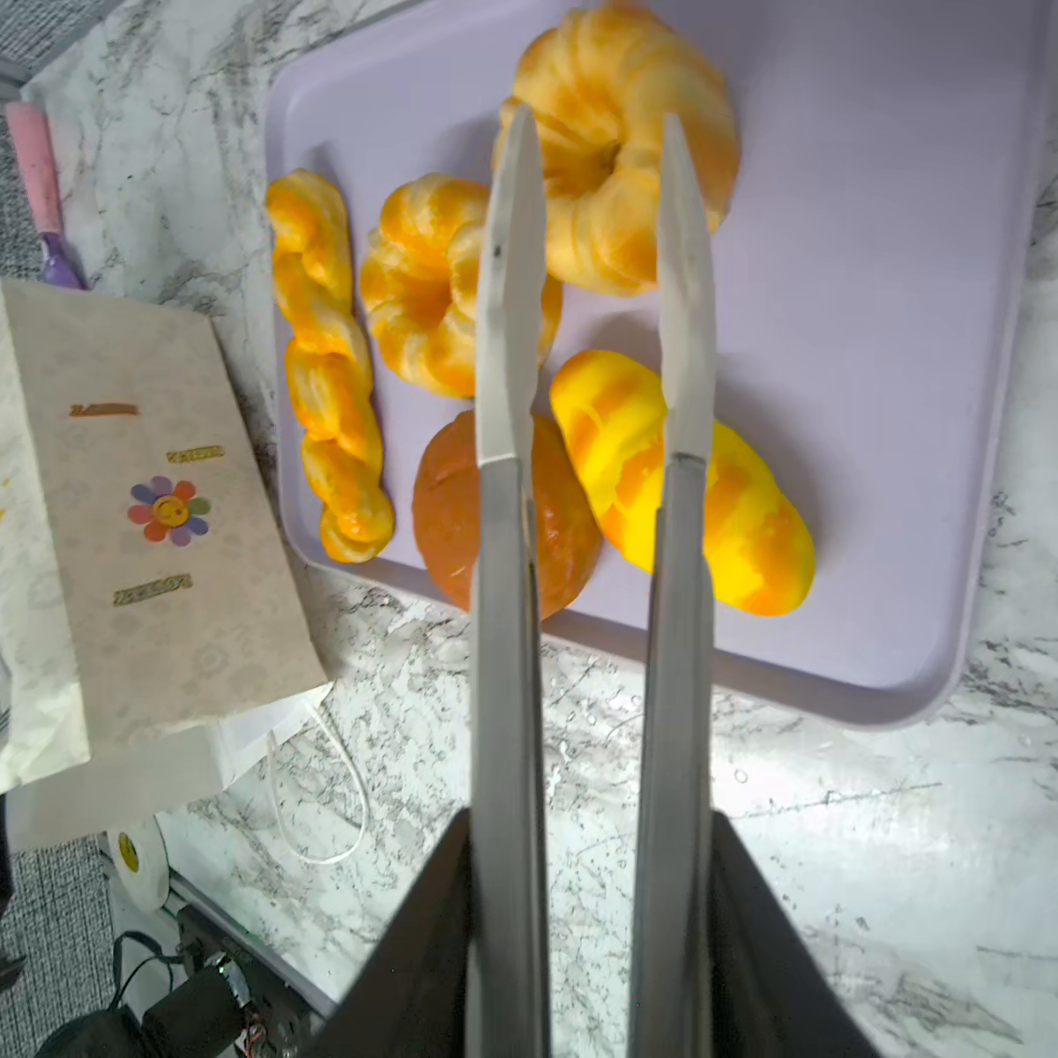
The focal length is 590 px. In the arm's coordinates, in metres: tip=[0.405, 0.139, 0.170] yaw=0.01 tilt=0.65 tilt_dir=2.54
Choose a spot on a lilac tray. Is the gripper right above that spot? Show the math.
Lilac tray: pixel (874, 367)
Going straight down, the gripper lands at: (803, 608)
Error right in the picture ≈ 0.022 m
Error up in the picture ≈ 0.084 m
Picture right, in the arm's axes = (cos(yaw), sin(yaw)) = (cos(0.01), sin(0.01)) = (1.000, 0.010)
Picture up, in the arm's axes = (-sin(yaw), cos(yaw)) = (-0.010, 1.000)
Move = error right · picture right + error up · picture up = 0.022 · (1.000, 0.010) + 0.084 · (-0.010, 1.000) = (0.021, 0.084) m
Goal = tip + move = (0.405, 0.139) + (0.021, 0.084) = (0.426, 0.223) m
Length of the move = √(0.021² + 0.084²) = 0.087 m
Lined up (within 0.02 m)? 0.087 ≥ 0.02, so no
